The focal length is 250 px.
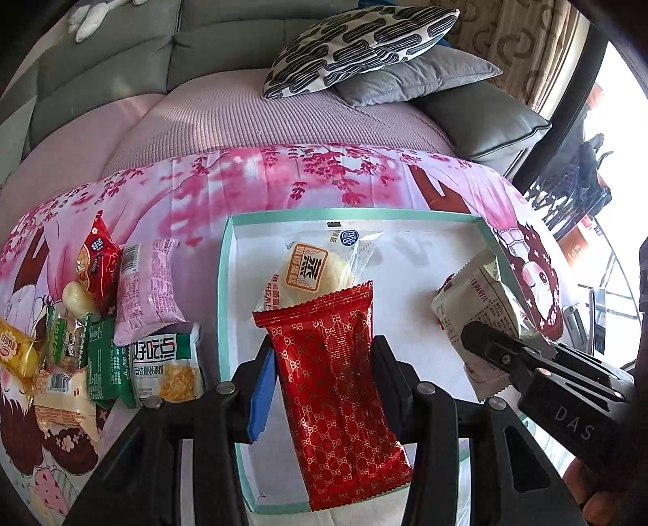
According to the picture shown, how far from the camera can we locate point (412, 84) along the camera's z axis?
15.01 inches

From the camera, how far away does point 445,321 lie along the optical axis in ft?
0.511

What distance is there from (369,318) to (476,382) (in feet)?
0.293

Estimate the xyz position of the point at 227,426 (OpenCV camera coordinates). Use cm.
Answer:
(-2.9, 4.4, 6.1)

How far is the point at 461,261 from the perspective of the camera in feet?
0.832

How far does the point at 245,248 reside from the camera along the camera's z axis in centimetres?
22.0

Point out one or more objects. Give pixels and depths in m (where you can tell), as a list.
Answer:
- patterned cushion (357, 45)
- pink cartoon-print cloth (283, 181): 0.274 m
- grey cushion (417, 77): 0.369 m
- red gold-patterned snack packet (336, 388): 0.105 m

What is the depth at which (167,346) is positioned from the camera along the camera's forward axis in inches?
5.73

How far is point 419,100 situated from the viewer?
46.9 cm

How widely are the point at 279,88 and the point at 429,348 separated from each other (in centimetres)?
49.1

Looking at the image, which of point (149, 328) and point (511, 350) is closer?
point (511, 350)

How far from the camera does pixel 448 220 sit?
257 millimetres

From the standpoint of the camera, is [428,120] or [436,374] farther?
[428,120]

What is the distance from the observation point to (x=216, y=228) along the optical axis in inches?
9.07

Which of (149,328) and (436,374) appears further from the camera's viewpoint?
(436,374)

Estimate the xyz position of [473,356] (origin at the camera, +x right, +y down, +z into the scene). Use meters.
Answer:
(0.094, 0.049, 0.129)

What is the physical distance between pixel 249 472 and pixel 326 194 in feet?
0.918

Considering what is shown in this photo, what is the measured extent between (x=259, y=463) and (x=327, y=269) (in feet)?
0.483
